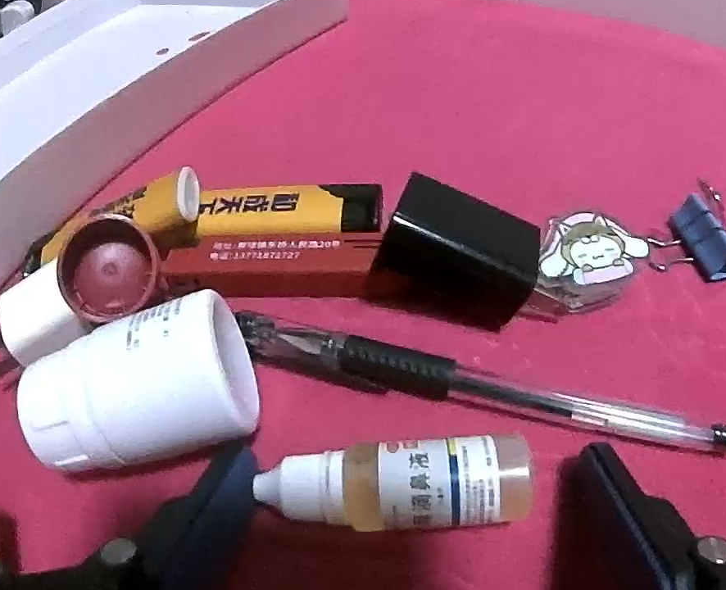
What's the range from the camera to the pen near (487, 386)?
approximately 12.5 cm

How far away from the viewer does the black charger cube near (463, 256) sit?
approximately 12.8 cm

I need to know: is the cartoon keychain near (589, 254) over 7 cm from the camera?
yes

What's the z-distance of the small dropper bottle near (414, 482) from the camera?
approximately 9.7 cm

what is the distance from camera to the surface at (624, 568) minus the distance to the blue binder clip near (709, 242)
approximately -7.3 cm

